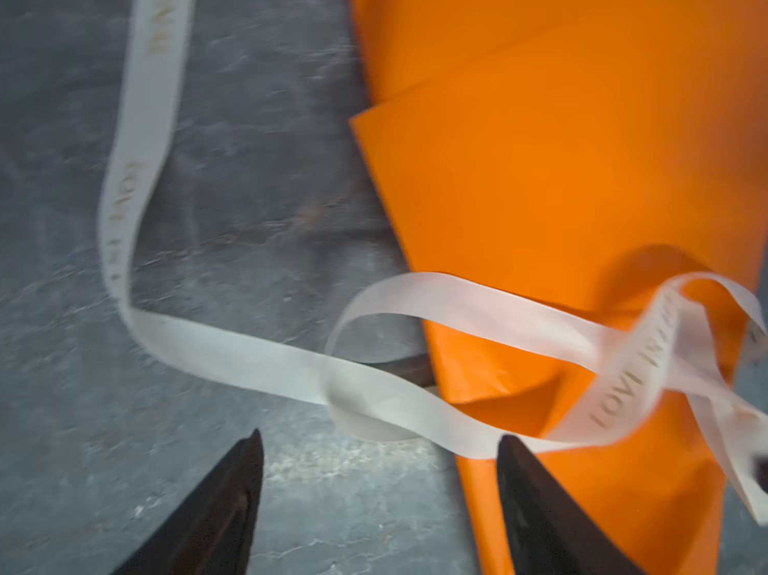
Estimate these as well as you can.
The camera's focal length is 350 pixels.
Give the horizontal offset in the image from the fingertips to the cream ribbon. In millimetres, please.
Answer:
Roughly 149 mm right for the cream ribbon.
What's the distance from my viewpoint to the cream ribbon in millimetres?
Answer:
178 mm or so.
